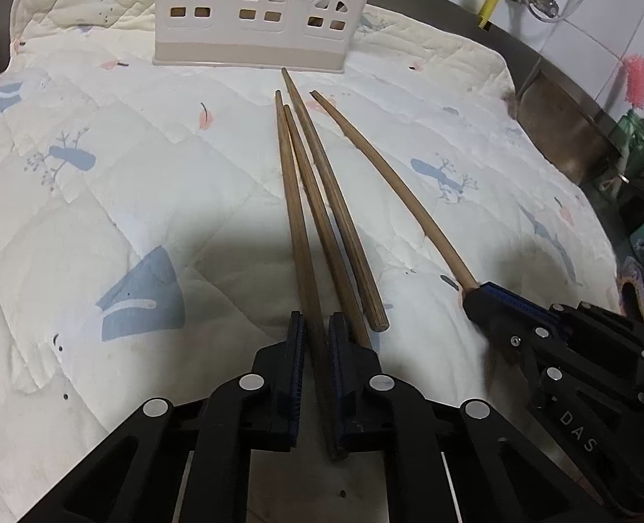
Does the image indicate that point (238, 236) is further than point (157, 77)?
No

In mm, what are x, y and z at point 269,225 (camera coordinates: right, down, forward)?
(-26, -17, 151)

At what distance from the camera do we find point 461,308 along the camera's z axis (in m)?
0.152

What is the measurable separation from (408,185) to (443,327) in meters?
0.099

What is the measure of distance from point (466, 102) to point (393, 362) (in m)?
0.361

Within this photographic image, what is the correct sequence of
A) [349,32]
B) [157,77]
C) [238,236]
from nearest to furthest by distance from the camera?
[238,236]
[157,77]
[349,32]

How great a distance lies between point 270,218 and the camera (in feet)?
0.504

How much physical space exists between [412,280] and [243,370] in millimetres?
93

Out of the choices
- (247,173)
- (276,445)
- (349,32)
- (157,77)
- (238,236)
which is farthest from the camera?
(349,32)

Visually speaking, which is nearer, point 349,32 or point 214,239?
point 214,239

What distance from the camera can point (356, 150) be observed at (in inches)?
7.96

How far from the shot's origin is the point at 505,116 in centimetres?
36.0

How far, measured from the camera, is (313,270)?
142 mm

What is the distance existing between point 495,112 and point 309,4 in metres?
0.299

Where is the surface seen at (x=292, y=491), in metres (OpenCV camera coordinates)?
(-0.010, 0.084, 0.090)

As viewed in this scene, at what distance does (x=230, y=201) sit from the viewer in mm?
153

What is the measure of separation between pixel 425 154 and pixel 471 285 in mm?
116

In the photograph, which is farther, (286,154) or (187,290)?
(286,154)

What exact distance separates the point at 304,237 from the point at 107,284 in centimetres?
9.5

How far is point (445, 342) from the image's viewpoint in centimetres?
13.8

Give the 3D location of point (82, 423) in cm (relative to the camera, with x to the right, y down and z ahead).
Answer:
(-8.9, 6.3, 7.9)

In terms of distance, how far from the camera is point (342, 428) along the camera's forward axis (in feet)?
0.228

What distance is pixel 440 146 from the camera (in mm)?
240
